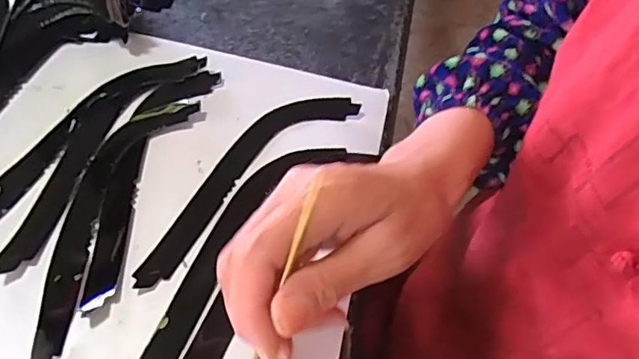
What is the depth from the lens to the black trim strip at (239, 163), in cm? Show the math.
Edge pixels: (131, 287), (348, 98)
Actual span across the line of sight ≈ 19.2 cm
Span in pixels = sqrt((348 - 131)^2 + (287 - 98)^2) = 288 px
Focal length ≈ 530 px
Depth = focal length * actual span / span in pixels = 530 * 19.2 / 288 = 35.3 cm
